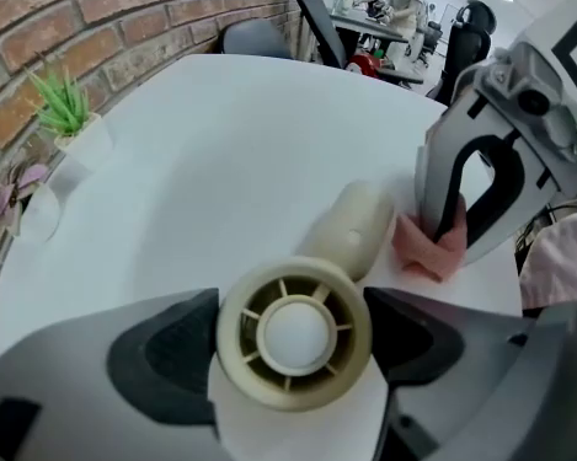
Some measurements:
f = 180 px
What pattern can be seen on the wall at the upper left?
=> The wall has a pattern of reddish-brown bricks with lighter mortar lines.
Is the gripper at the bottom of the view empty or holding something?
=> It is holding a round cream object between its fingers.
Guess how far the spot at pixel [329, 317] is from the lens.
=> The estimated depth of the spot at pixel [329, 317] from the camera is 8.3 centimetres.
Which object lies further away from the lens, the spot at pixel [383, 91] or the spot at pixel [352, 204]?
=> Comparing how far the spot at pixel [383, 91] and the spot at pixel [352, 204] are from the camera, the farther is the spot at pixel [383, 91].
what is distance of the spot at pixel [283, 133] to the camera
=> The range from the camera to the spot at pixel [283, 133] is 17.7 centimetres.
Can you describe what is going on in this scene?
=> A gripper is holding a round cream object with spokes above a white table, and a smooth cream shape is visible just behind it. On the right, another gripper is at the table with a pink cloth-like item at its tip. Potted plants stand by a brick wall on the left, and office chairs and a desk are in the background.
Which lies at the greater depth: the spot at pixel [163, 180] or the point near [294, 334]?
=> Between the spot at pixel [163, 180] and the point near [294, 334], the object deeper in the scene is the spot at pixel [163, 180].
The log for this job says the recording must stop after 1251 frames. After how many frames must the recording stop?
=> 1251 frames
